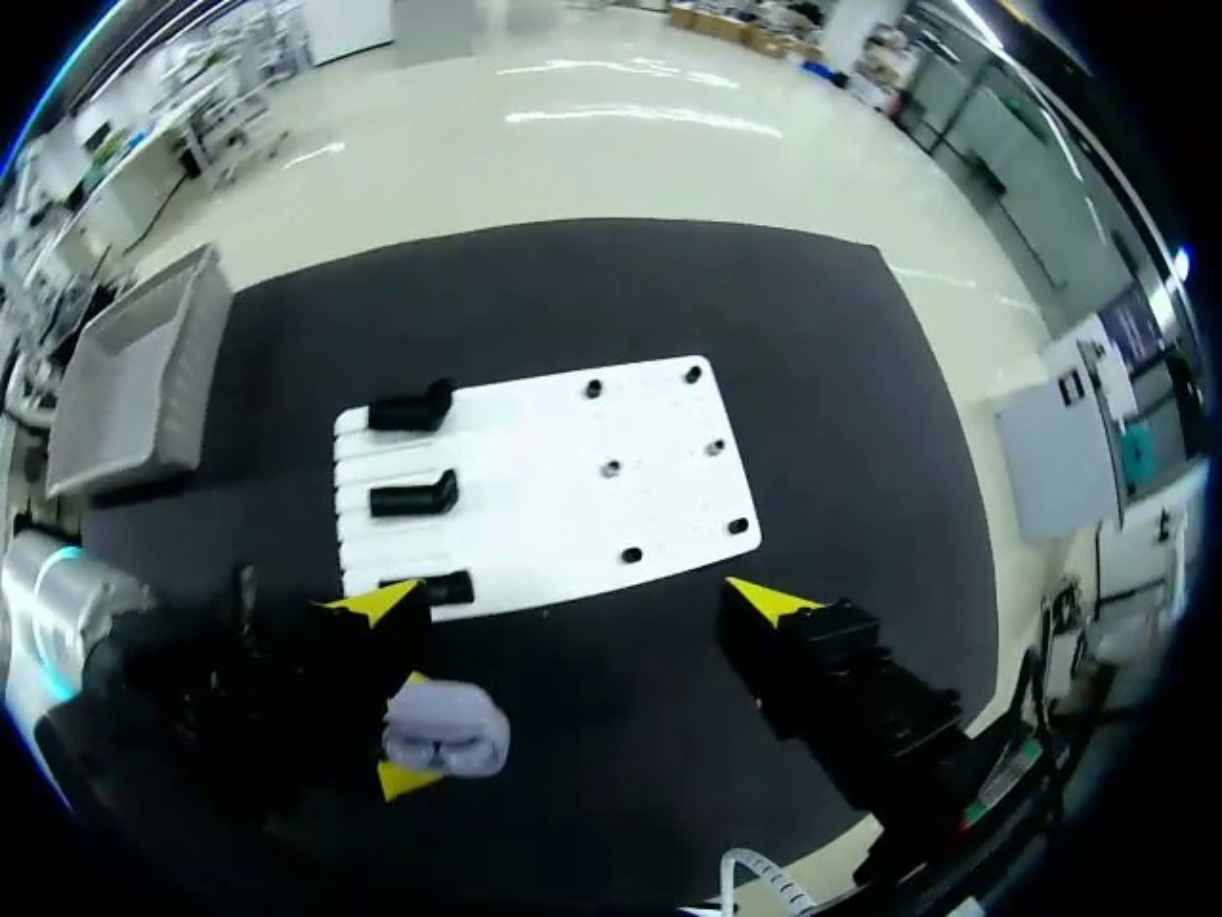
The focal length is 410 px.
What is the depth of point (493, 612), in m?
0.239
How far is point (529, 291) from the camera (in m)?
0.327
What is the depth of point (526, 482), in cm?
26.9
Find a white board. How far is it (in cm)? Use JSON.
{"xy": [541, 526], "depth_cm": 26.1}
